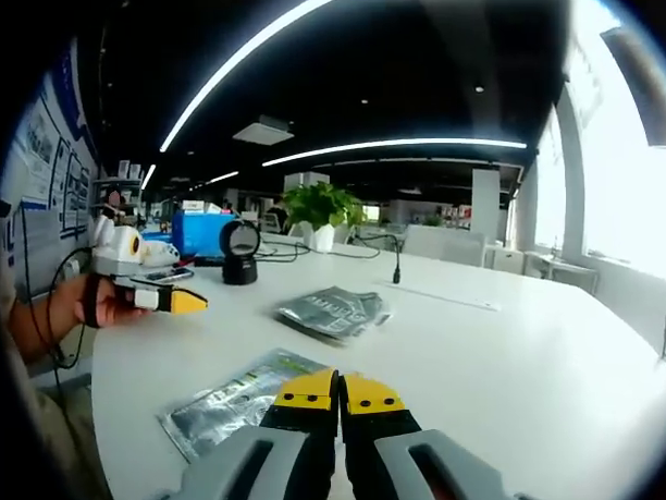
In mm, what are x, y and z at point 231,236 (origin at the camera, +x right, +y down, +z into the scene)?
(-210, -28, 443)

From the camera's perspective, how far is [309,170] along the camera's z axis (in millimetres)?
5711

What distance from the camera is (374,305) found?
34.7cm

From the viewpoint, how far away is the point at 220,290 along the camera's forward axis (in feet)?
1.343

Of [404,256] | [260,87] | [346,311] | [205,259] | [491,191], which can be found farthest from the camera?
[491,191]

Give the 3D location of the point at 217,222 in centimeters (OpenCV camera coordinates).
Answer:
(-41.7, -10.1, 75.2)

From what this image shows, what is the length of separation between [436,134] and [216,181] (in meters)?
5.341

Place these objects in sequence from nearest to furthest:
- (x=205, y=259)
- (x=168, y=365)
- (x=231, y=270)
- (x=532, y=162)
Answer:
(x=168, y=365) → (x=231, y=270) → (x=205, y=259) → (x=532, y=162)

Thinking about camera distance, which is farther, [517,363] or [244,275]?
[244,275]

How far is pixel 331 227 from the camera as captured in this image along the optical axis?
1.017 m

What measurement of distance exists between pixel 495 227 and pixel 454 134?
2.423m

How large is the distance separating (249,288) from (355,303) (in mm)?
222

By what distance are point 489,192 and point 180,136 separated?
277.82 inches

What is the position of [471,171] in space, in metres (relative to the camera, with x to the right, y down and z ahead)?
(3.217, -1.897, 4.495)

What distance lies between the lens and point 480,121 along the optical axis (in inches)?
100.87

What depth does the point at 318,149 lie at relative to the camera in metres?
4.563

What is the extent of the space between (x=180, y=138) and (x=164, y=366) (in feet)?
18.715

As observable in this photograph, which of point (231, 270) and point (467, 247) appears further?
point (467, 247)

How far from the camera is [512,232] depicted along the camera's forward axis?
4.139 metres

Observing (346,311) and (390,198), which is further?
(390,198)

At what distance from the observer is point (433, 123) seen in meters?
3.071

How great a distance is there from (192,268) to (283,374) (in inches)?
19.71

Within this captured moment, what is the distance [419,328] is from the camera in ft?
0.998
